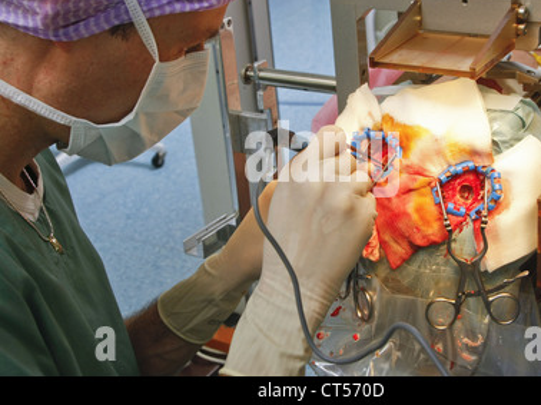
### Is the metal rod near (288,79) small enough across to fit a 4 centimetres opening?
Yes

